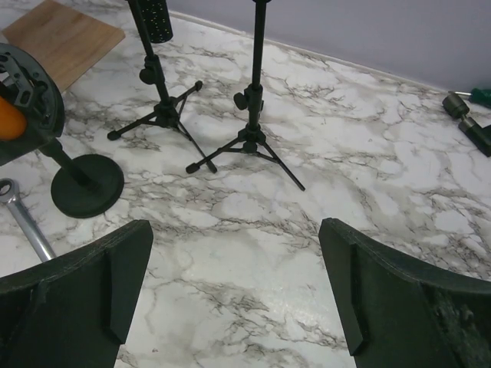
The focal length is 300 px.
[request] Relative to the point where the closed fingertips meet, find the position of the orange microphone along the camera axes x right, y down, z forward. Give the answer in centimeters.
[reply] [-18.5, -7.2, 9.3]
